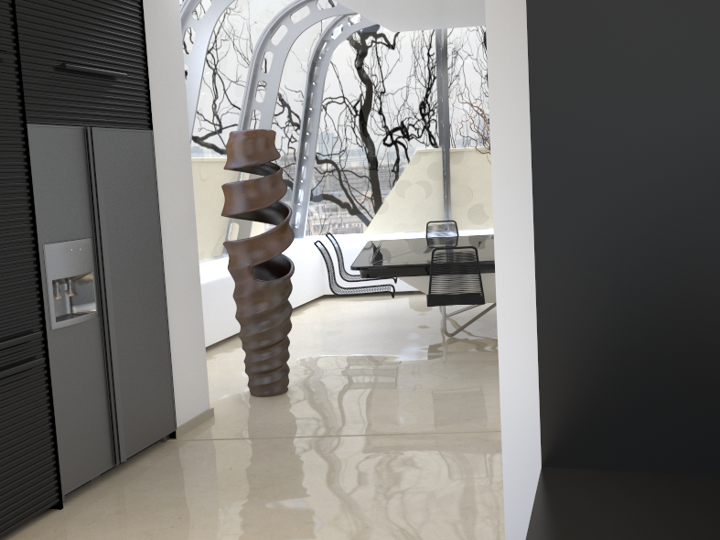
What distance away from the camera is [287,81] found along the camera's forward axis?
9.01 m

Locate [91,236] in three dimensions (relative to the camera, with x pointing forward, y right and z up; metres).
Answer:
(4.05, -1.35, 0.17)

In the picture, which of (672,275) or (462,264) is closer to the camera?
(672,275)

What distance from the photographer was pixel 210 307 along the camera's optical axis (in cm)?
722

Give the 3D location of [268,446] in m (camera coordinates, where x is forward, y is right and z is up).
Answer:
(4.58, -0.52, -0.99)

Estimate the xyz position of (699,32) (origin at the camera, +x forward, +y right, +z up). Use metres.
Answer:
(1.53, 0.64, 0.45)

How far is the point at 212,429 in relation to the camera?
16.2 feet

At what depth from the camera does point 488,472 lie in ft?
13.1

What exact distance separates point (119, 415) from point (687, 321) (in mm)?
3317

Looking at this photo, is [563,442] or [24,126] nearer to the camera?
[563,442]

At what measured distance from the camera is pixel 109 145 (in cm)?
420

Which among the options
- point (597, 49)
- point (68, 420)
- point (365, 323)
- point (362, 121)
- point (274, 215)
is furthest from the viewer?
point (362, 121)

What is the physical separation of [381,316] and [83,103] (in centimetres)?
494

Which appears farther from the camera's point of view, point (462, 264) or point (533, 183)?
point (462, 264)

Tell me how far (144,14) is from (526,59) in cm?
249

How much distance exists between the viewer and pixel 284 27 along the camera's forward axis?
27.1ft

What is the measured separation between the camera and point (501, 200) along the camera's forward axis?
10.1ft

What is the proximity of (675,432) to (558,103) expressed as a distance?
0.70 meters

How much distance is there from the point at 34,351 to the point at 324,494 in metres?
1.49

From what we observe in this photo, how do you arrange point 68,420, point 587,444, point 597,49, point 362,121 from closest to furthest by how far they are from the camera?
point 597,49, point 587,444, point 68,420, point 362,121

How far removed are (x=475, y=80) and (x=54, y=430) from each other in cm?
703

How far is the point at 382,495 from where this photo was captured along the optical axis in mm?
3794

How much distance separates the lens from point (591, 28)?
1.59m
